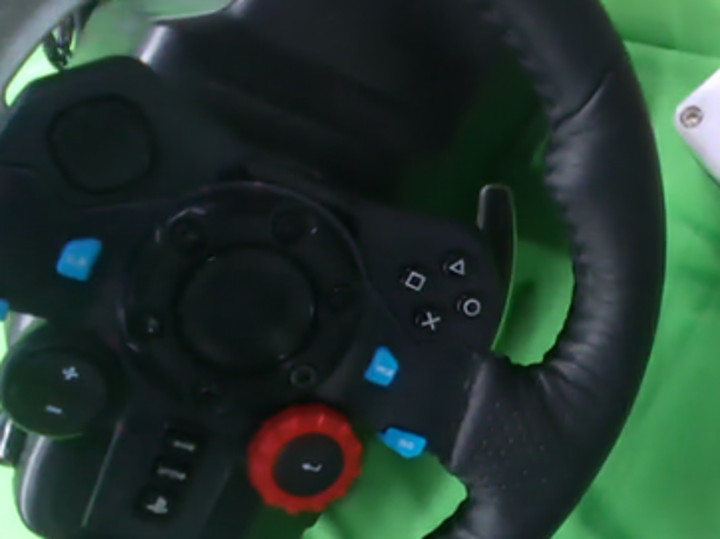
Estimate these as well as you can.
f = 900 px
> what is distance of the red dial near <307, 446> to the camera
around 279 mm
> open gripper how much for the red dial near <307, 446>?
around 34 mm
